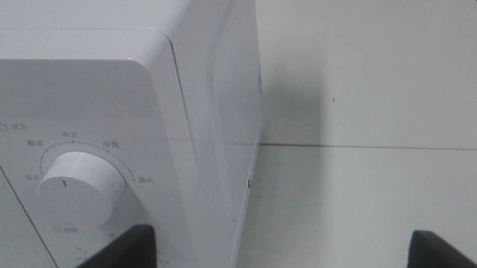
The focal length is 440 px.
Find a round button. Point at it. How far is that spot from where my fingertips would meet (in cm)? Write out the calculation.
Where the fingertips would meet: pixel (285, 258), depth ≈ 12.0 cm
Round button: pixel (80, 190), depth ≈ 21.1 cm
Ahead = object depth - fingertip depth = 21.1 - 12.0 = 9.1 cm
Right of the fingertips ≈ -9.6 cm
Down from the fingertips ≈ -0.9 cm
Distance = sqrt(ahead^2 + right^2 + down^2) = sqrt(9.1^2 + (-9.6)^2 + (-0.9)^2) = 13.3 cm
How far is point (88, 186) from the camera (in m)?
0.21
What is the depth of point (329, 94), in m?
0.59
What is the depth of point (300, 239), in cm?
41.3
